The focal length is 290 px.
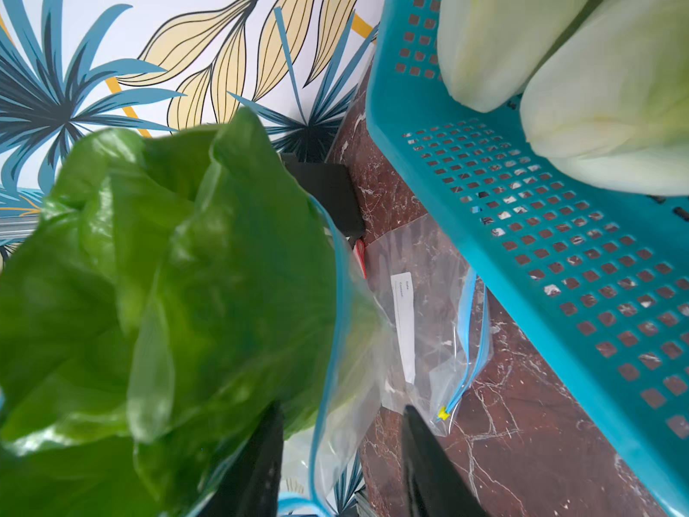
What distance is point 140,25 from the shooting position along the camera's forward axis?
0.368 metres

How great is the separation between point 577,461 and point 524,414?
1.78 inches

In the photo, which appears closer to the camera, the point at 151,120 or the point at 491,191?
the point at 491,191

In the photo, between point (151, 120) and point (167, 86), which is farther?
point (151, 120)

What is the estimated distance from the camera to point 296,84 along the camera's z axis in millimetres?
501

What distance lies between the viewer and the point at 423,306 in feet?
1.313

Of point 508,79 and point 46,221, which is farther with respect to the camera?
point 508,79

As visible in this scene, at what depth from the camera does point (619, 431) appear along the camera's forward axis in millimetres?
120

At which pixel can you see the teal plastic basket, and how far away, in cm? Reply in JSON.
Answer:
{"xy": [560, 268], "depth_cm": 16.6}

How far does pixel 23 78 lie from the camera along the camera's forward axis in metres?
0.391

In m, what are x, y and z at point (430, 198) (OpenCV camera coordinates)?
(0.061, -0.040, 0.207)

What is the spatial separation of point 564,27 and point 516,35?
0.023 m

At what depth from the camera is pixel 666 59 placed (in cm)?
11.0

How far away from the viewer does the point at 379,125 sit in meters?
0.261

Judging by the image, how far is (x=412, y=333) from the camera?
0.430 m

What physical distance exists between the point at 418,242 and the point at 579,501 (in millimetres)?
271

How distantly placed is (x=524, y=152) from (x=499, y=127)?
0.035m

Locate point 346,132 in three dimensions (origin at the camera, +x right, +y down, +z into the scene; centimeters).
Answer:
(0.2, -22.5, 55.3)
